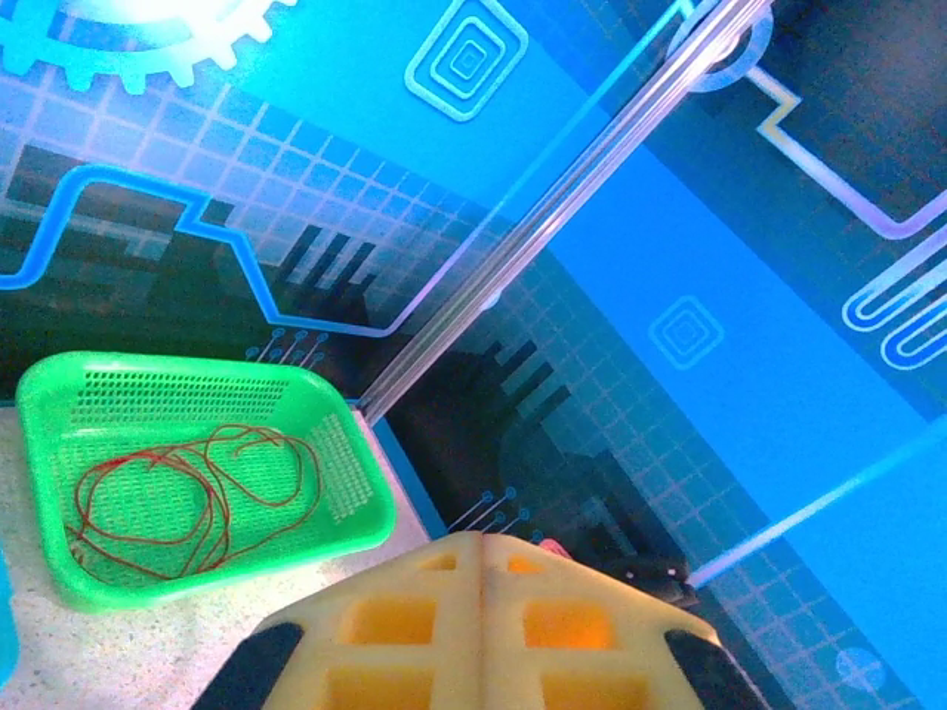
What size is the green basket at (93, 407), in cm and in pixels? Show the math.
Real size ≈ 37.1 cm
Opposite edges: (34, 492), (362, 433)
Size in the image = √((362 - 34)² + (492 - 433)²) = 333 px
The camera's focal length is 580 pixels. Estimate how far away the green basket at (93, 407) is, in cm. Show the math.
Depth = focal length · real size / size in the image = 580 · 37.1 / 333 = 64.6 cm
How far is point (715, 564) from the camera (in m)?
0.691
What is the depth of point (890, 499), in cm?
59.4
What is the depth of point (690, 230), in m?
0.728
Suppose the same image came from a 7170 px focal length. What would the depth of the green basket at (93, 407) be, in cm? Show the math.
Depth = focal length · real size / size in the image = 7170 · 37.1 / 333 = 798.8 cm
